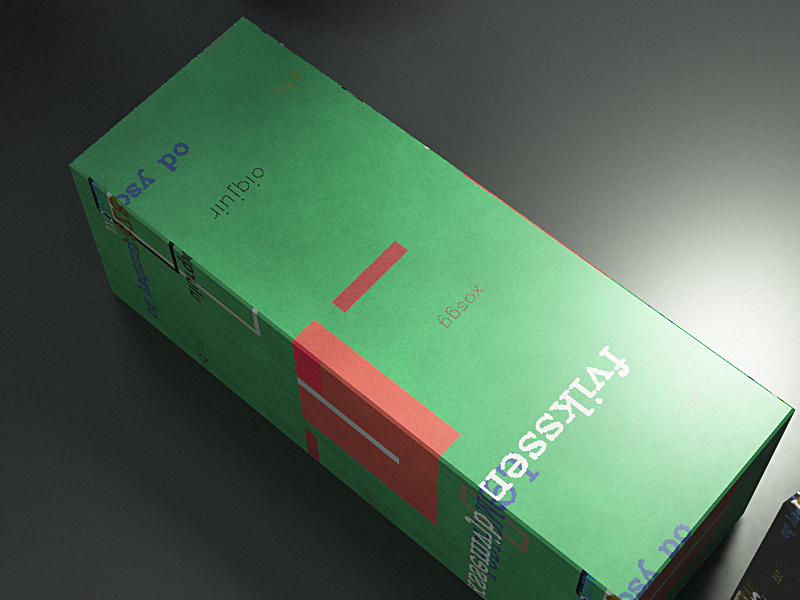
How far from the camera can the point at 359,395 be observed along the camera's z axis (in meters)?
0.40

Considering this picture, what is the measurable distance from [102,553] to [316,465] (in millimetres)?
68

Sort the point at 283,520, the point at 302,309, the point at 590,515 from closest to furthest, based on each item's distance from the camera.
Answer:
1. the point at 590,515
2. the point at 302,309
3. the point at 283,520

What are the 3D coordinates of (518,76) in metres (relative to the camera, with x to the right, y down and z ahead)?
(0.041, -0.077, 0.535)

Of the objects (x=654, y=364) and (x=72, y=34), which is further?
(x=72, y=34)

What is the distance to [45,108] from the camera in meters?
0.53

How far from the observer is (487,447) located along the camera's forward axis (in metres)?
0.39

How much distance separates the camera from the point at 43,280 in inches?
19.55

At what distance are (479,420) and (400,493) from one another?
0.05m

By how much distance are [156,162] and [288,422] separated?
8.6 centimetres

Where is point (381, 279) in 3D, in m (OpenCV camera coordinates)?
(-0.005, -0.005, 0.411)

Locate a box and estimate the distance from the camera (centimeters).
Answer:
(422, 333), 40.3 centimeters

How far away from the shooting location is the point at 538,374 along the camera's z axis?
1.303ft

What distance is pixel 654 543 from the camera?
1.229ft

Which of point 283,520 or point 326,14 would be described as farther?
point 326,14

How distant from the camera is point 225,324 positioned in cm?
43.3

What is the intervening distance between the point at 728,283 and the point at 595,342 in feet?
0.36

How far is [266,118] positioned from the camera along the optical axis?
43.7 centimetres
